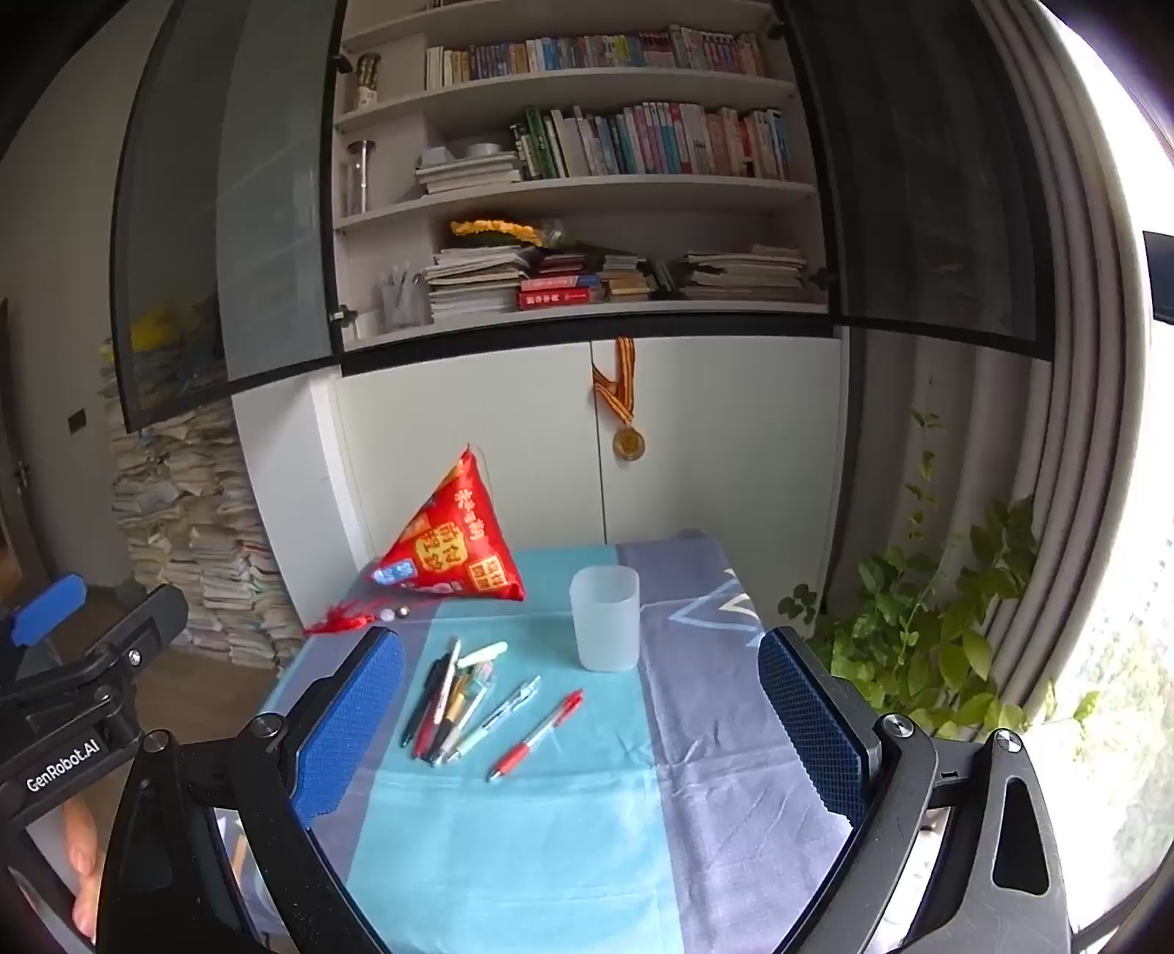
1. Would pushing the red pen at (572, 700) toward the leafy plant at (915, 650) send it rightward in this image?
yes
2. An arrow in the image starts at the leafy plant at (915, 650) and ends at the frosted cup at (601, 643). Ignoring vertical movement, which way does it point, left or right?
left
